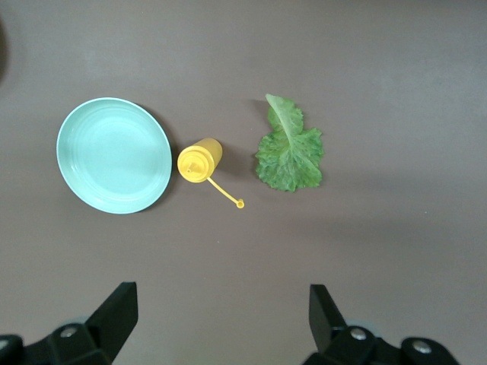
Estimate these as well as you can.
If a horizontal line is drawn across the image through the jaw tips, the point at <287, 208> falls above it.
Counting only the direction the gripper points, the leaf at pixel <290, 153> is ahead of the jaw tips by 0.335 m.
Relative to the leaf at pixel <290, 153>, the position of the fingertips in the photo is lower.
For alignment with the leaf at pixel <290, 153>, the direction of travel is right.
